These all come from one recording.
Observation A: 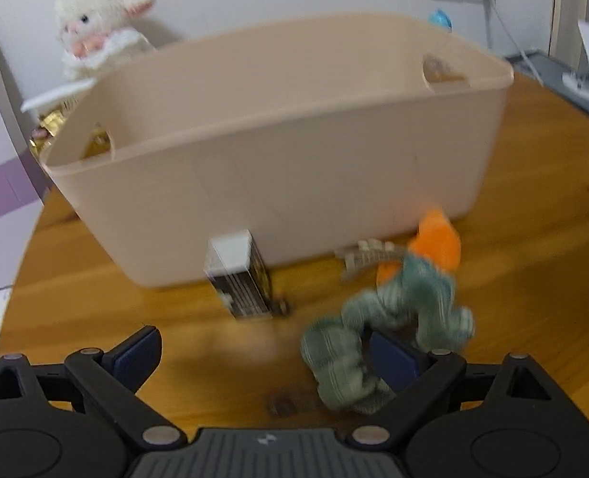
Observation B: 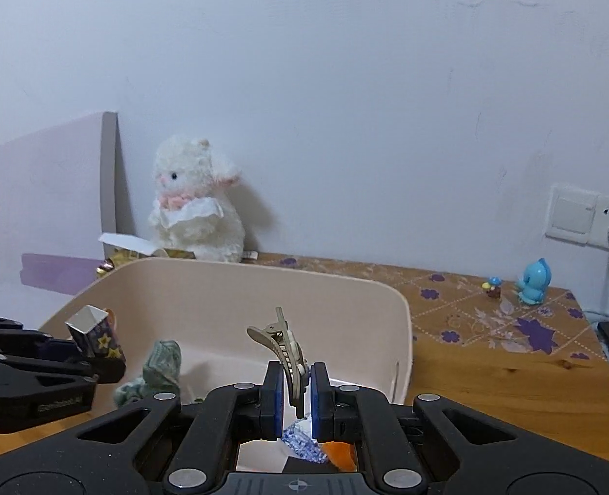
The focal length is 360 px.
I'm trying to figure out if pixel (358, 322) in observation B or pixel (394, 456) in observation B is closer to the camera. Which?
pixel (394, 456) in observation B
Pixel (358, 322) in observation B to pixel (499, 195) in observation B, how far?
34.4 centimeters
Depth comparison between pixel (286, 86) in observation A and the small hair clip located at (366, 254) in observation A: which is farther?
pixel (286, 86) in observation A
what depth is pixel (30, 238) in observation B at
69.2 centimeters
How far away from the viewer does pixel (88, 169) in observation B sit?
60.3 centimeters
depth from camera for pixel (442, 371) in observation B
35.8 centimeters
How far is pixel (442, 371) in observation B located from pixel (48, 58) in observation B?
95.8 centimeters
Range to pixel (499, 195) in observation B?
50.0 centimeters
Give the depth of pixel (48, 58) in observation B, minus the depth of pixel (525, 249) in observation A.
37.1 centimeters
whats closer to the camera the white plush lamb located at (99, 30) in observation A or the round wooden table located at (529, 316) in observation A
the round wooden table
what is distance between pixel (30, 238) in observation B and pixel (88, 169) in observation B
28.3 centimeters
